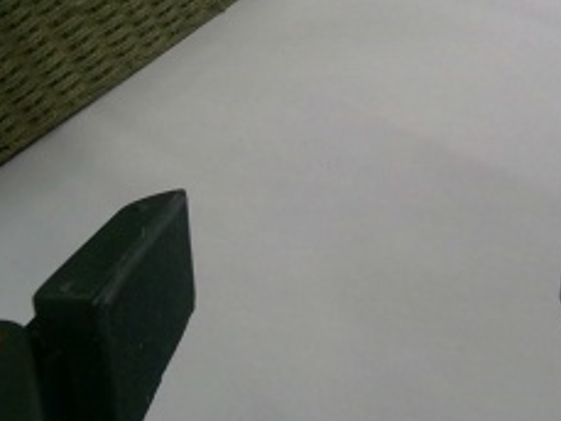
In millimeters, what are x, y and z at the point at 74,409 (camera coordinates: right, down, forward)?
(-28, 27, 76)

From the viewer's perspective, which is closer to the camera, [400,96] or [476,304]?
[476,304]

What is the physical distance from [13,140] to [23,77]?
48 millimetres

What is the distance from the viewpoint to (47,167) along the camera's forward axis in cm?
40.3

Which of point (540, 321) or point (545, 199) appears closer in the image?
point (540, 321)

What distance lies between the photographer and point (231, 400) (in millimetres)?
263

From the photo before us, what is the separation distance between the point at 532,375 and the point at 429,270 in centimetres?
7.1

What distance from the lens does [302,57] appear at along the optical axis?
1.346 ft

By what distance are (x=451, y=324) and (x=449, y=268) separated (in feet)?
0.104

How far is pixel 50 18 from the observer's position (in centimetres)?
39.4

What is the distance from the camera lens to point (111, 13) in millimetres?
418

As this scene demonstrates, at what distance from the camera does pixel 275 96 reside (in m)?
0.390

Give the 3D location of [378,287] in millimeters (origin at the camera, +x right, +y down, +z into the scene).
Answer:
(52, 40, 277)

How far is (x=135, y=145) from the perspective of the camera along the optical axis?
395 millimetres

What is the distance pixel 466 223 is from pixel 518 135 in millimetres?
73

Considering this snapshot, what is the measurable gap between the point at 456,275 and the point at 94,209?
9.35 inches

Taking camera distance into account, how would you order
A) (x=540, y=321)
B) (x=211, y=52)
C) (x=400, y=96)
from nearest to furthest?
(x=540, y=321) → (x=400, y=96) → (x=211, y=52)

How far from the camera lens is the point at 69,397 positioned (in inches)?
2.95

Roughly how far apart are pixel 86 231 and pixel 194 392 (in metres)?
0.141

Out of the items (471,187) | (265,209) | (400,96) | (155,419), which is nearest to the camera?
(155,419)

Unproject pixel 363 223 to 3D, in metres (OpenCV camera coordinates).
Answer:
(0.048, 0.008, 0.304)

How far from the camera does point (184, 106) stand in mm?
409

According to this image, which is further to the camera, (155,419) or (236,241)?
(236,241)
